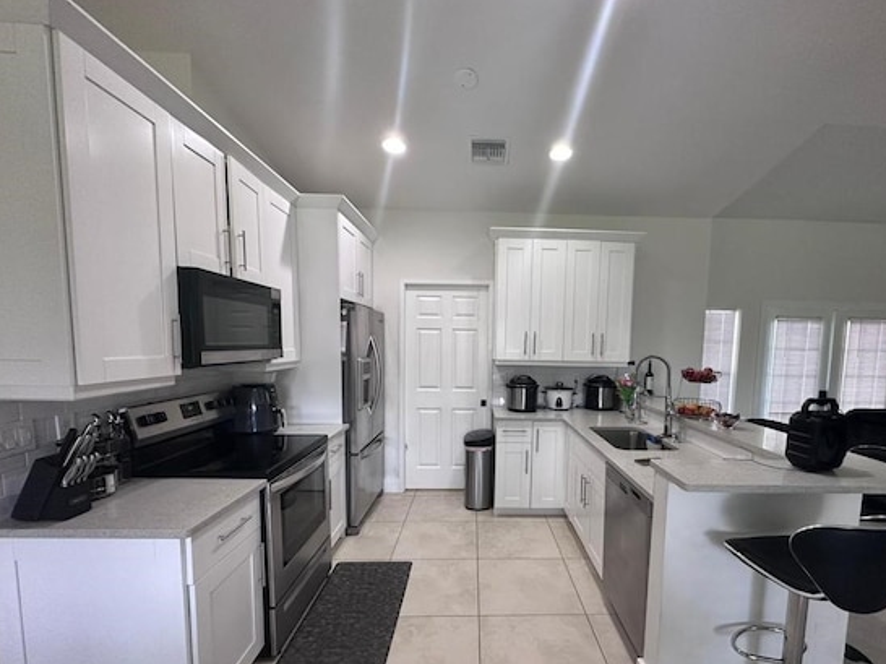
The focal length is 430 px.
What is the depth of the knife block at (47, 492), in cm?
143.8
